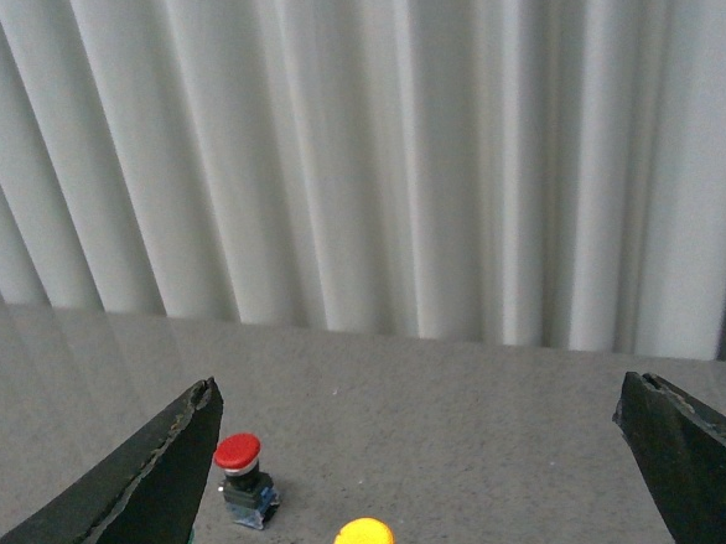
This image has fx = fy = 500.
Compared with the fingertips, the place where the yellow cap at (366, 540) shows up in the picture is lower.
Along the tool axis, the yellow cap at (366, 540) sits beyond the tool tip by 11.3 centimetres.
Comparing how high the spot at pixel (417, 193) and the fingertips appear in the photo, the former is higher.
